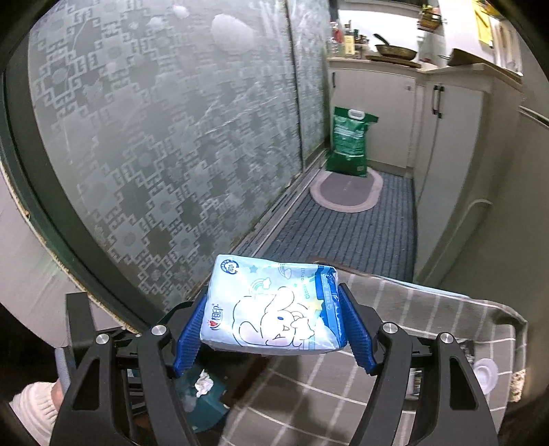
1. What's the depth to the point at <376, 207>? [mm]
982 mm
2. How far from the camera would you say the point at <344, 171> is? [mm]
1218 mm
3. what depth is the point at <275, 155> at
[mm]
770 mm
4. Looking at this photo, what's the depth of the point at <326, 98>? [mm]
1155 mm
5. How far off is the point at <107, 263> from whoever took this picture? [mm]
311 mm
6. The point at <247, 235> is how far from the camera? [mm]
745 mm
